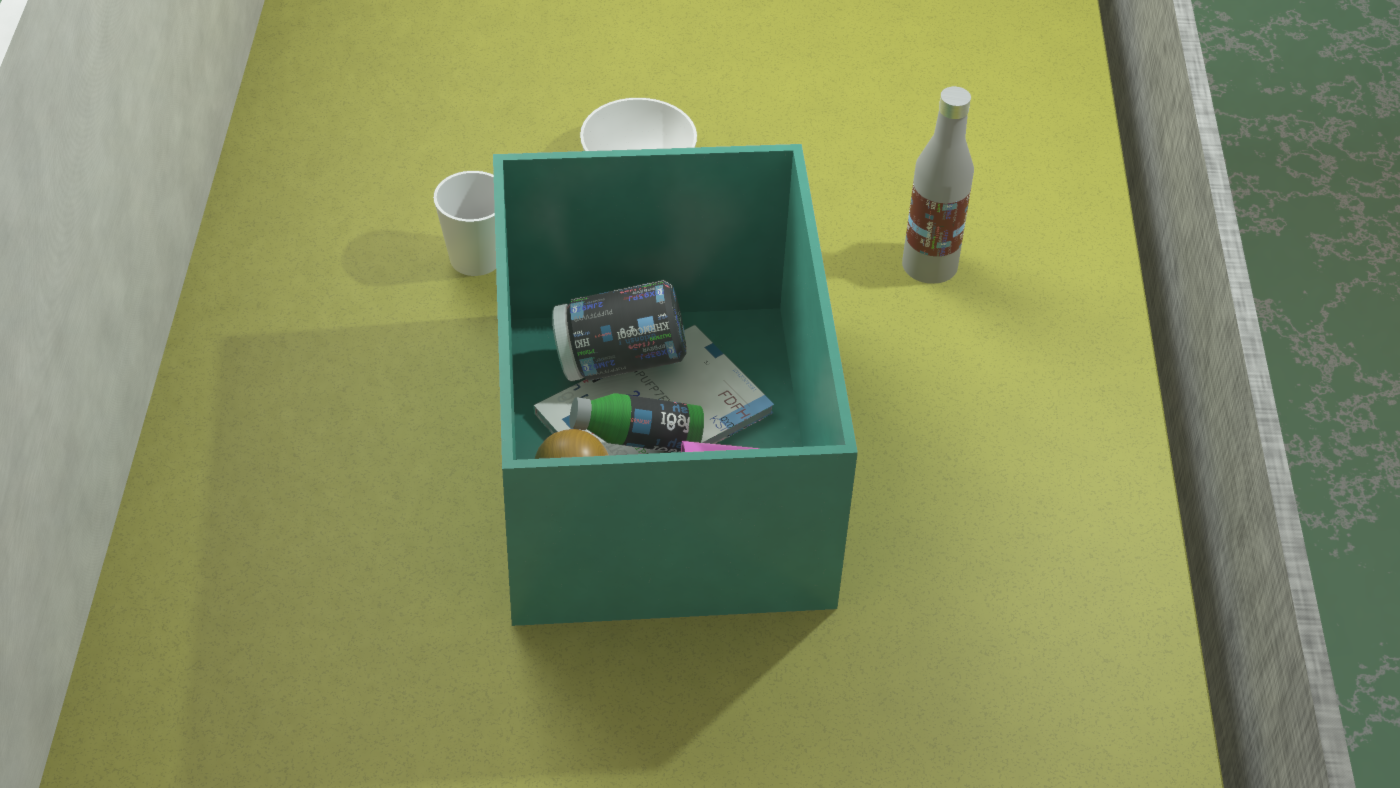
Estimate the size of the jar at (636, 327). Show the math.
True span ≈ 12.5 cm
Endpoints: (556, 344), (681, 319)
Span in the image = √((681 - 556)² + (344 - 319)²) = 127 px
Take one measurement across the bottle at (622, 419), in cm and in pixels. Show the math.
True span ≈ 12.9 cm
Endpoints: (570, 412), (702, 431)
Span in the image = √((702 - 570)² + (431 - 412)²) = 133 px
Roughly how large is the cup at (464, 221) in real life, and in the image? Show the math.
True span ≈ 10.7 cm
Endpoints: (463, 172), (466, 274)
Span in the image = √((466 - 463)² + (274 - 172)²) = 102 px
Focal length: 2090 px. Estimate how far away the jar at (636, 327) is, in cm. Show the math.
Depth = focal length · true span / span in the image = 2090 · 12.5 / 127 = 205.7 cm
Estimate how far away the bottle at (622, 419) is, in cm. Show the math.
Depth = focal length · true span / span in the image = 2090 · 12.9 / 133 = 202.7 cm
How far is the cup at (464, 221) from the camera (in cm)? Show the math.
Depth = focal length · true span / span in the image = 2090 · 10.7 / 102 = 219.2 cm
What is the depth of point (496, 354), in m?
2.139
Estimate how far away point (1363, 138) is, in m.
3.526
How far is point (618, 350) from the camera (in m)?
2.044
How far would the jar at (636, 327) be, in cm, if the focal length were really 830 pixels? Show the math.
Depth = focal length · true span / span in the image = 830 · 12.5 / 127 = 81.7 cm
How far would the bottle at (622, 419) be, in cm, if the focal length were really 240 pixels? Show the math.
Depth = focal length · true span / span in the image = 240 · 12.9 / 133 = 23.3 cm
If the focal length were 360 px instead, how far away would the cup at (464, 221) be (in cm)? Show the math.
Depth = focal length · true span / span in the image = 360 · 10.7 / 102 = 37.8 cm
